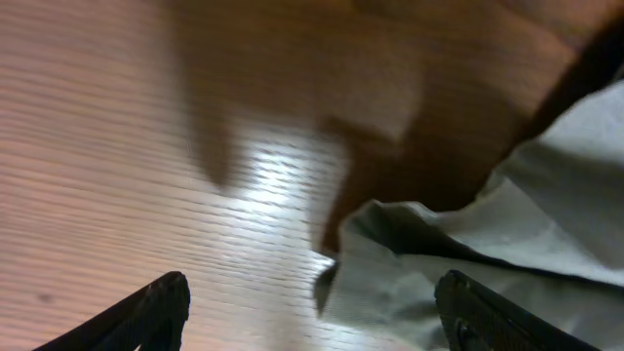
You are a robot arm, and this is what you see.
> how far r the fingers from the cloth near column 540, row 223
9.2 centimetres from the fingertips.
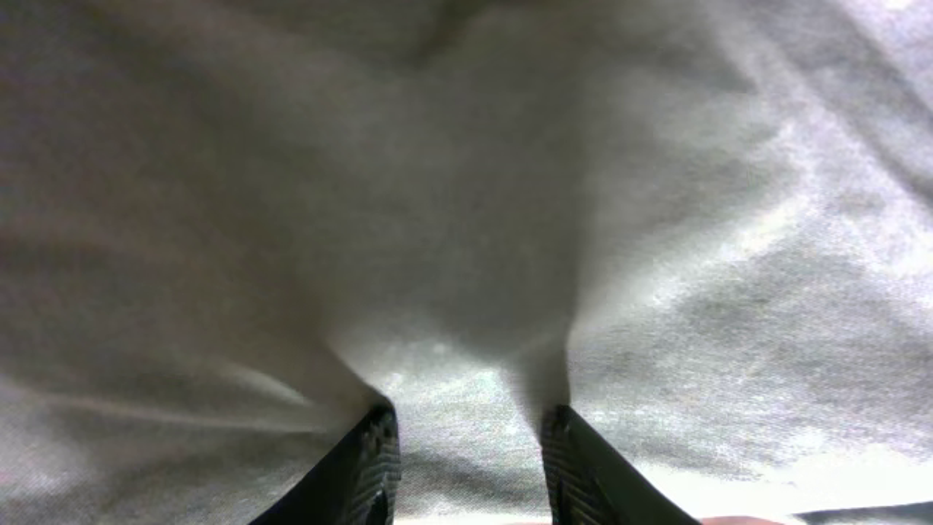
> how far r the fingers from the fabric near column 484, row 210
4.7 centimetres from the fingertips.
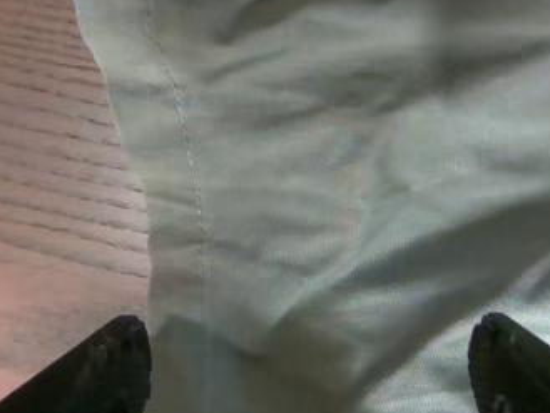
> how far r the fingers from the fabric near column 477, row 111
8.4 centimetres from the fingertips.
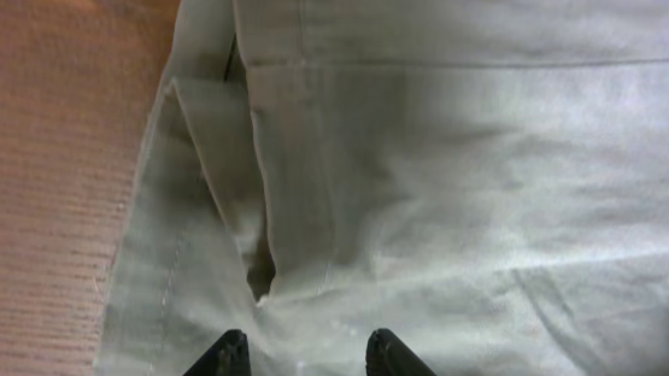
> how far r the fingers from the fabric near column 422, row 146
8.1 centimetres from the fingertips.
